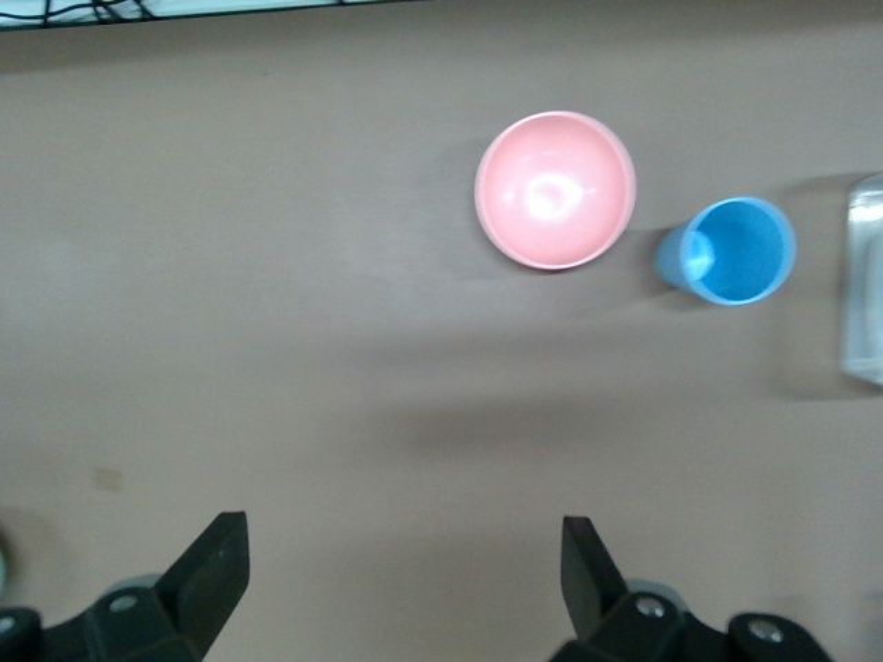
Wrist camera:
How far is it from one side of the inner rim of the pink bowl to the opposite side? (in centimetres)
12.3
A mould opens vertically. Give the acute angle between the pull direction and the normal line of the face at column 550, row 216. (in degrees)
4
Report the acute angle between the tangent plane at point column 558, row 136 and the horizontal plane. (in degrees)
49
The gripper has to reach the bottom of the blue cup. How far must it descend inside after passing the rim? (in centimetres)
10.4
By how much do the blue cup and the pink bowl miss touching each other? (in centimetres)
3.2
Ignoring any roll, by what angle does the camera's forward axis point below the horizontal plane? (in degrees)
84
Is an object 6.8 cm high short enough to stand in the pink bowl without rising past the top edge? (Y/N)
N.
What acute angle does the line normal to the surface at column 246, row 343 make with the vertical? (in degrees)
0
